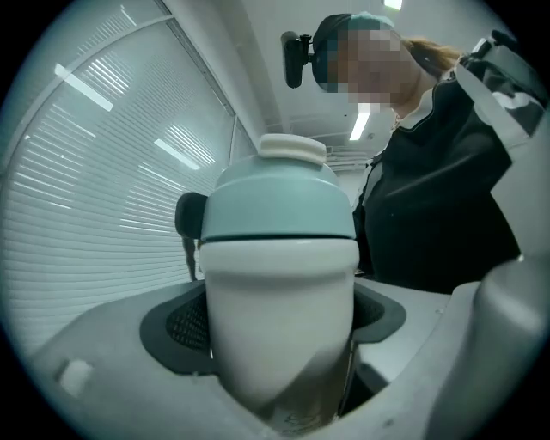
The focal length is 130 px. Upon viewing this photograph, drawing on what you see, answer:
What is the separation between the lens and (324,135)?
2.434m

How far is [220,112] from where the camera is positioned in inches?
33.56

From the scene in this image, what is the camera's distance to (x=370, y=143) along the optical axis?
253.2 centimetres

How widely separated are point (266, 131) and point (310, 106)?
0.972m

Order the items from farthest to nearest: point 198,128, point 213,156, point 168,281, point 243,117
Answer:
point 243,117 > point 213,156 > point 198,128 > point 168,281

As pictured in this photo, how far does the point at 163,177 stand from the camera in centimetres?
44.7

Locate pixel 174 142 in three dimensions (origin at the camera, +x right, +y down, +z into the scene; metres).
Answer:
(-0.501, -0.375, 0.481)

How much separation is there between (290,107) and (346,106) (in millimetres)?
1020

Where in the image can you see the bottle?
(280, 276)

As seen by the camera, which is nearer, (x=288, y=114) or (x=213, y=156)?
(x=213, y=156)

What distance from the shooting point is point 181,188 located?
0.547m

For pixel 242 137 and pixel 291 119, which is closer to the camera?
pixel 242 137

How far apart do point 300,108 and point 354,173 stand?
213.2 cm

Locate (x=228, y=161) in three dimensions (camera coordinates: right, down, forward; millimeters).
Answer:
(-399, -469, 984)

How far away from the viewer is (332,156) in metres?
2.822

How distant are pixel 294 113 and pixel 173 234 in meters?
2.622

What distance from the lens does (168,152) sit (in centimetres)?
45.6

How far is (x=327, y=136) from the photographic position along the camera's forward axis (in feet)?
8.088
